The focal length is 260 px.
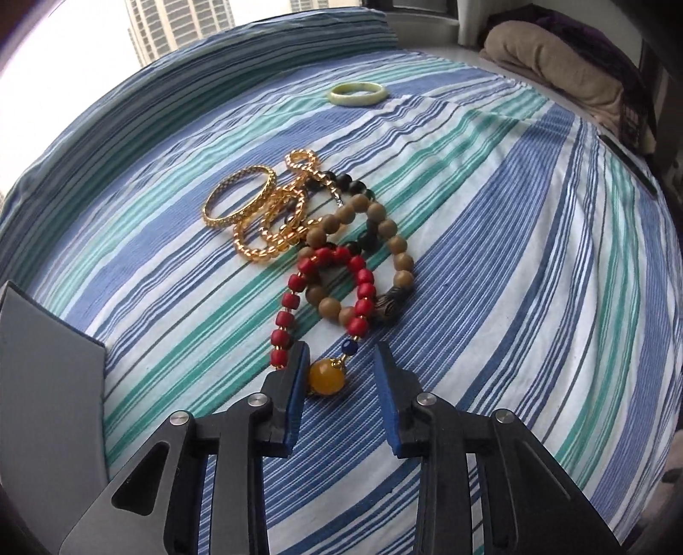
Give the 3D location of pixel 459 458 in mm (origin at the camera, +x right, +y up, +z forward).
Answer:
(32, -47, 53)

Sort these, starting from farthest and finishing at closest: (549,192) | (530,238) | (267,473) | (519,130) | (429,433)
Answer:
1. (519,130)
2. (549,192)
3. (530,238)
4. (267,473)
5. (429,433)

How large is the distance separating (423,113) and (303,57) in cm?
33.5

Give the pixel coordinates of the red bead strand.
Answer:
(338,285)

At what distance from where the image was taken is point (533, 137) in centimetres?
22.1

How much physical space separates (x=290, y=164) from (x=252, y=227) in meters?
0.07

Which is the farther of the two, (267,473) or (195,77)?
(195,77)

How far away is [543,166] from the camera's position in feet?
0.63

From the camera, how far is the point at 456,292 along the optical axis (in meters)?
0.14

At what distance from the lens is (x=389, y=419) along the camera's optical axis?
7.8 cm

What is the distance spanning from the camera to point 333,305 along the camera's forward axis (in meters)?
0.13

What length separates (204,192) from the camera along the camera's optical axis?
0.21 m

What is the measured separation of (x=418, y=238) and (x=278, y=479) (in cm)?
15.8

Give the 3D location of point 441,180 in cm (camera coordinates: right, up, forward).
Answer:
(8.0, 8.0, 18.5)

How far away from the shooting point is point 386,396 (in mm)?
85

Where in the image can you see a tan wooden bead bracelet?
[392,243]

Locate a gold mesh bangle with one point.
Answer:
(238,195)

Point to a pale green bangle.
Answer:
(357,93)

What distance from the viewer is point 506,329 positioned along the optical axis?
0.12 meters

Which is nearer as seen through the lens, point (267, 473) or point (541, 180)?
point (267, 473)

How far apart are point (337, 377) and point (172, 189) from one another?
9.68 inches
